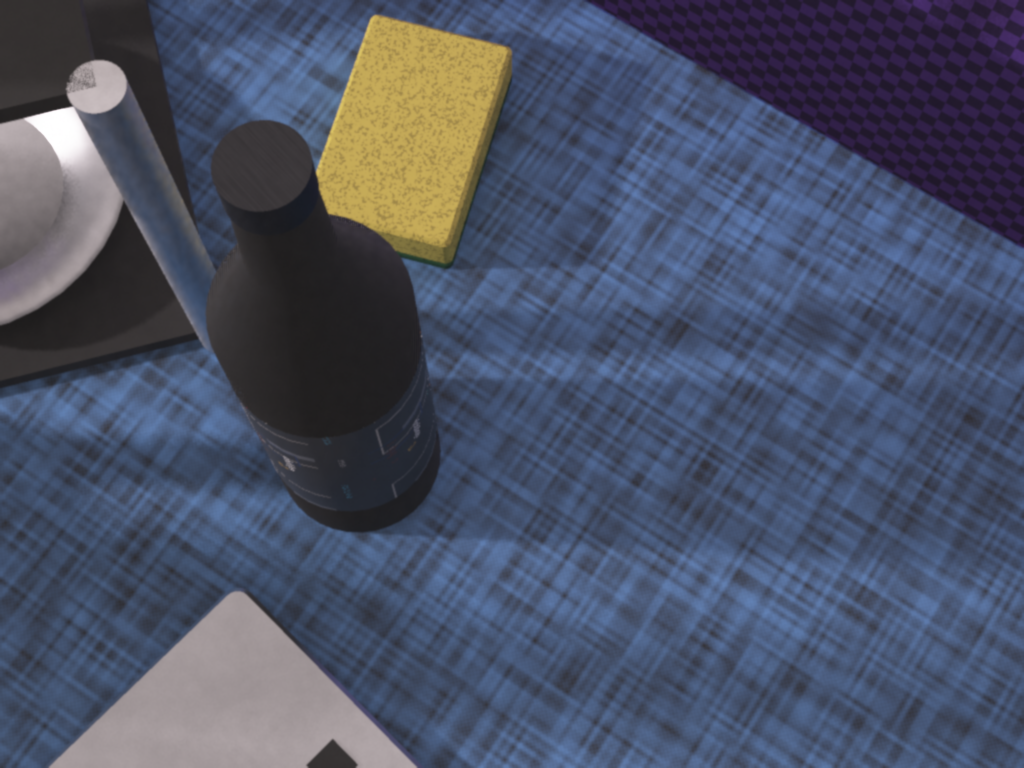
range point (398, 498) to the bottle at (320, 338) (inches) = 7.2
closer: the sponge at (415, 135) or the bottle at (320, 338) = bottle
3D dist the sponge at (415, 135) to point (414, 766) (inches) = 11.7
point (206, 358) camera depth (inches) = 30.7
